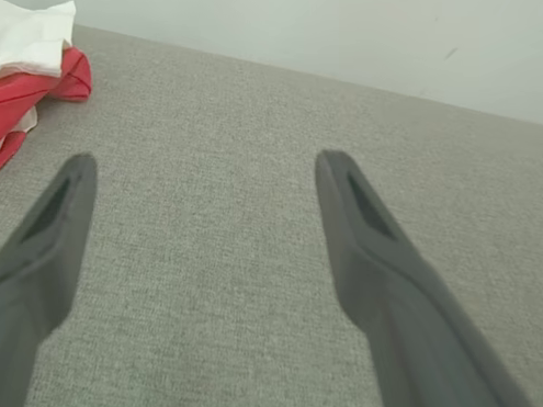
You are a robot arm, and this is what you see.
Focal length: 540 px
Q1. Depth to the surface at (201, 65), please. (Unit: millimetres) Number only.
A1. 421

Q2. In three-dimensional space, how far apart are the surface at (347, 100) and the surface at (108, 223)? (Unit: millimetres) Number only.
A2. 249

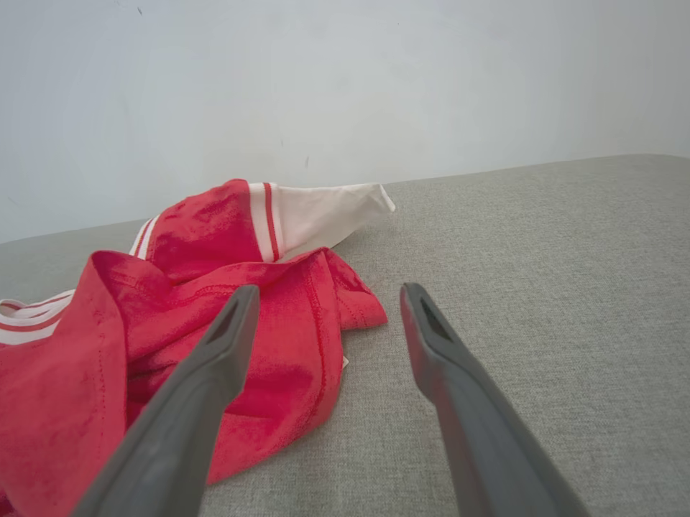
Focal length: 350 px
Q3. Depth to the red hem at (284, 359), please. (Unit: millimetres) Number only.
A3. 166

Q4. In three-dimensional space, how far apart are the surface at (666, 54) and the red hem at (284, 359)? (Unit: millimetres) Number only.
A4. 668

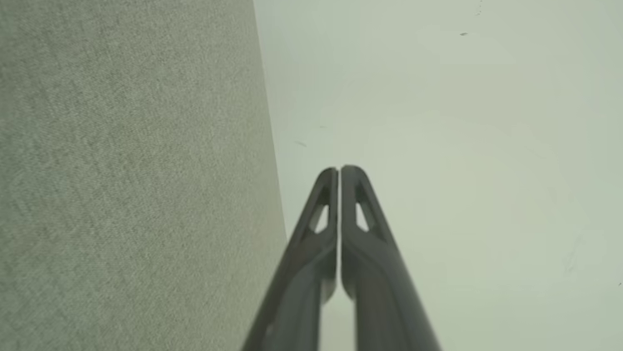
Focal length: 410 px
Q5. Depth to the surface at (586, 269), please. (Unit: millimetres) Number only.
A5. 612

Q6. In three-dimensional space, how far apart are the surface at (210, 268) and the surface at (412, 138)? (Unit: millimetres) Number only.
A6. 380

